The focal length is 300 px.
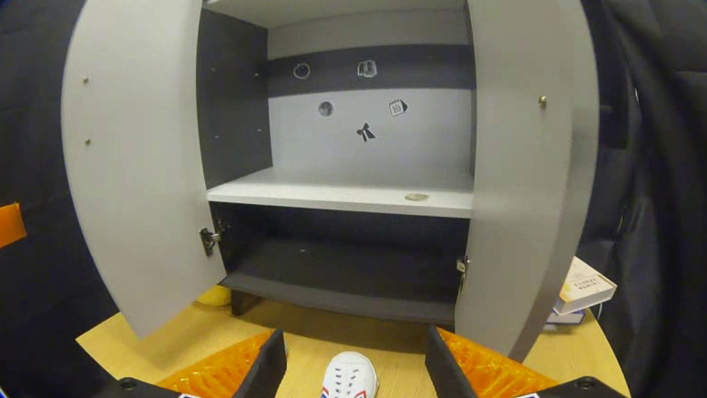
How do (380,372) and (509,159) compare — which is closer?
(509,159)

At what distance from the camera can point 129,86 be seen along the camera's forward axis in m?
0.287

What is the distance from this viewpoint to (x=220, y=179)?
0.531 m

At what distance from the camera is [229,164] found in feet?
1.835

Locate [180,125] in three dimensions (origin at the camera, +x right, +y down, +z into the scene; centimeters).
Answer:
(-28.3, -14.1, 40.7)

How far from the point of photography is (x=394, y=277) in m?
0.523

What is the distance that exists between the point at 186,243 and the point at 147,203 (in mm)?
115

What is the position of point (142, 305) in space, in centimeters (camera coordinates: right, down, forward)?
(-32.1, 17.8, 32.9)

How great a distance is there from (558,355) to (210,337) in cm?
69.8

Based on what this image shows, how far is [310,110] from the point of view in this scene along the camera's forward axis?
66.7 centimetres

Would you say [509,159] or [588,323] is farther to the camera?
[588,323]

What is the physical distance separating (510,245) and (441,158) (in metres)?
0.453

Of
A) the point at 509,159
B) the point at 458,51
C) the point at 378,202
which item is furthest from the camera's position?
the point at 458,51

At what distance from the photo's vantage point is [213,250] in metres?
0.501

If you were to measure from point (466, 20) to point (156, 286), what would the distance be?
827mm

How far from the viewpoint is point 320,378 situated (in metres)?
0.389

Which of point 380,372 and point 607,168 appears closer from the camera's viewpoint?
point 380,372

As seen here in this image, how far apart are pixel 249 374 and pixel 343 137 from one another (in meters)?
0.626

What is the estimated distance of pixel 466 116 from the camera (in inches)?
22.66

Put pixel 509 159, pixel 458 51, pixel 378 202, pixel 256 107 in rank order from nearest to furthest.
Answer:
pixel 509 159, pixel 378 202, pixel 458 51, pixel 256 107

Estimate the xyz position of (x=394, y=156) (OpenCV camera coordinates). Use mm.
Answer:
(91, -110, 649)

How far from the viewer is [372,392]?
0.339 m

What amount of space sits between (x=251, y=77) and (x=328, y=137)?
24.6 cm
